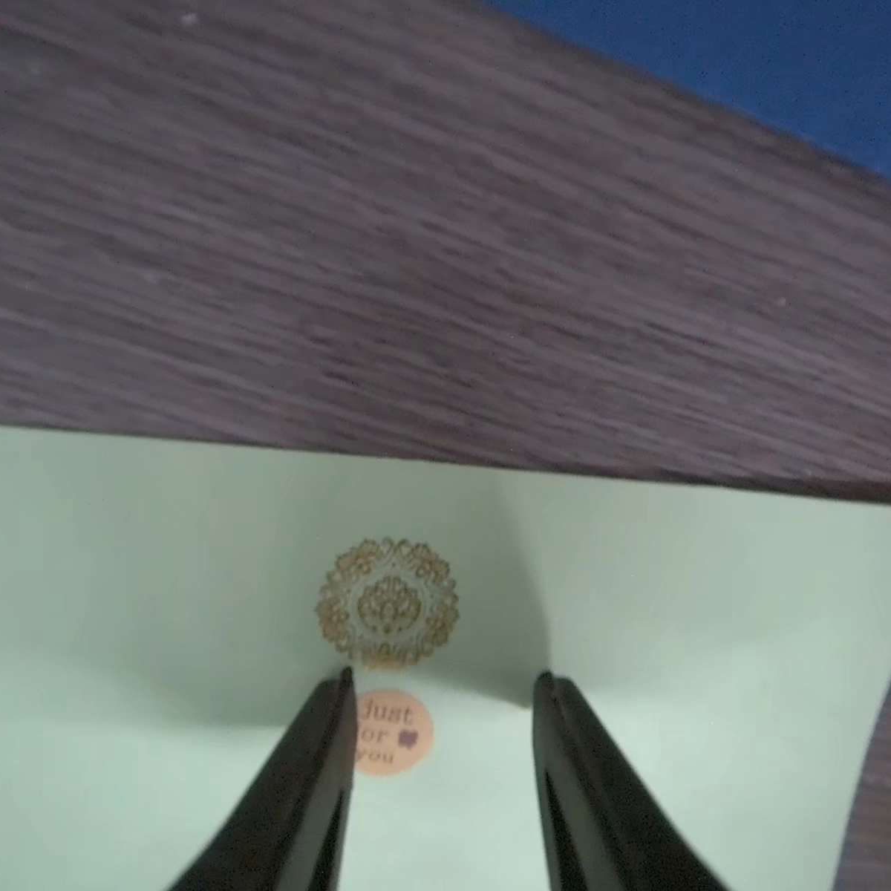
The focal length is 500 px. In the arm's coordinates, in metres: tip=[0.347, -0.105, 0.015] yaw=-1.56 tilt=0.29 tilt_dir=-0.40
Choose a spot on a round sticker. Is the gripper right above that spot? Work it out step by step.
Round sticker: at (394, 733)
Spot straight below the gripper: (431, 700)
Offset right in the image ≈ -0.007 m
Offset up in the image ≈ -0.007 m
Image right, in the arm's axes = (cos(yaw), sin(yaw)) = (cos(-1.56), sin(-1.56)) = (0.011, -1.000)
Image up, in the arm's axes = (-sin(yaw), cos(yaw)) = (1.000, 0.011)
Move = offset right × image right + offset up × image up = -0.007 × (0.011, -1.000) + (-0.007) × (1.000, 0.011) = (-0.007, 0.007) m
Goal = tip + move = (0.347, -0.105) + (-0.007, 0.007) = (0.340, -0.098) m
Length of the move = √((-0.007)² + 0.007²) = 0.010 m
Lined up (within 0.02 m)? 0.010 < 0.02, so yes
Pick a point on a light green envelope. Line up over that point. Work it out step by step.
Light green envelope: at (19, 617)
Spot straight below the gripper: (431, 700)
Offset right in the image ≈ -0.071 m
Offset up in the image ≈ 0.022 m
Image right, in the arm's axes = (cos(yaw), sin(yaw)) = (cos(-1.56), sin(-1.56)) = (0.011, -1.000)
Image up, in the arm's axes = (-sin(yaw), cos(yaw)) = (1.000, 0.011)
Move = offset right × image right + offset up × image up = -0.071 × (0.011, -1.000) + 0.022 × (1.000, 0.011) = (0.021, 0.071) m
Goal = tip + move = (0.347, -0.105) + (0.021, 0.071) = (0.368, -0.034) m
Length of the move = √(0.021² + 0.071²) = 0.074 m
Lined up to begin with (within 0.02 m)? 0.074 ≥ 0.02, so no
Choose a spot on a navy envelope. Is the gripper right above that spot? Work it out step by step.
Navy envelope: at (867, 101)
Spot straight below the gripper: (431, 700)
Offset right in the image ≈ 0.071 m
Offset up in the image ≈ 0.100 m
Image right, in the arm's axes = (cos(yaw), sin(yaw)) = (cos(-1.56), sin(-1.56)) = (0.011, -1.000)
Image up, in the arm's axes = (-sin(yaw), cos(yaw)) = (1.000, 0.011)
Move = offset right × image right + offset up × image up = 0.071 × (0.011, -1.000) + 0.100 × (1.000, 0.011) = (0.101, -0.070) m
Goal = tip + move = (0.347, -0.105) + (0.101, -0.070) = (0.448, -0.175) m
Length of the move = √(0.101² + (-0.070)²) = 0.123 m
Lined up (within 0.02 m)? 0.123 ≥ 0.02, so no
